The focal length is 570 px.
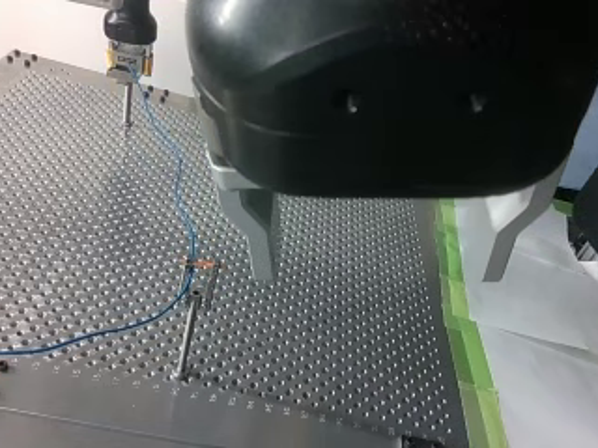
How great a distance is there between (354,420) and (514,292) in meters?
0.400

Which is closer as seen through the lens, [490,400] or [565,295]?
[490,400]

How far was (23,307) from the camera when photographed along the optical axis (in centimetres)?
64.0

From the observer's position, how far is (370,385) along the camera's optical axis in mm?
664

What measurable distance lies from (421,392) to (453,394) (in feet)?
0.142

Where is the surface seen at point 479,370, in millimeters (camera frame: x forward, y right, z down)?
(726, 236, 192)

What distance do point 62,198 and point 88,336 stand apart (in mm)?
247

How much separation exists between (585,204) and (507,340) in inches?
16.85

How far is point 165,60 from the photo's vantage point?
1.220 meters

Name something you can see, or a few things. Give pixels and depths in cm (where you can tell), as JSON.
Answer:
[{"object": "short post", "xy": [126, 105], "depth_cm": 97.3}, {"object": "cable", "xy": [178, 167]}]

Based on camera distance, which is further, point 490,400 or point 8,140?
point 8,140

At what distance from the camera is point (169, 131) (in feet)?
3.281

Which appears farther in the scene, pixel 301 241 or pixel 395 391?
pixel 301 241

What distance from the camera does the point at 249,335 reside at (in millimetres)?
682

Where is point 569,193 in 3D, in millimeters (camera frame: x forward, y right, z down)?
(1182, 574, -66)

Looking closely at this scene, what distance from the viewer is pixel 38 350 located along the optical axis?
1.972 ft

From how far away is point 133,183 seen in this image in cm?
86.1

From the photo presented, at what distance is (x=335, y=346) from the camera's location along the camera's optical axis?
27.53 inches
